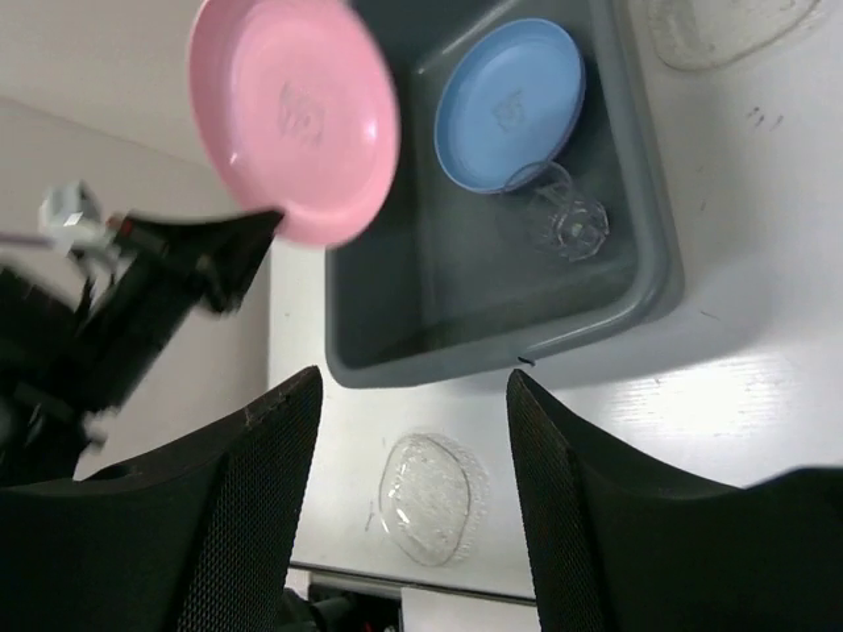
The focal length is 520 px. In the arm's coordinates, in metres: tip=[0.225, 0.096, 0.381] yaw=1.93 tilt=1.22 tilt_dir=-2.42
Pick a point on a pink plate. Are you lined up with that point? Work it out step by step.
Pink plate: pixel (291, 84)
Going straight down, the gripper lands at: (753, 401)
Error right in the image ≈ -0.206 m
Error up in the image ≈ 0.229 m
Image right, in the arm's axes = (cos(yaw), sin(yaw)) = (cos(1.93), sin(1.93)) = (-0.352, 0.936)
Image up, in the arm's axes = (-sin(yaw), cos(yaw)) = (-0.936, -0.352)
Move = error right × image right + error up × image up = -0.206 × (-0.352, 0.936) + 0.229 × (-0.936, -0.352) = (-0.142, -0.273) m
New position = tip + move = (0.225, 0.096) + (-0.142, -0.273) = (0.083, -0.177) m
Length of the move = √((-0.142)² + (-0.273)²) = 0.308 m
Lined up (within 0.02 m)? 0.308 ≥ 0.02, so no
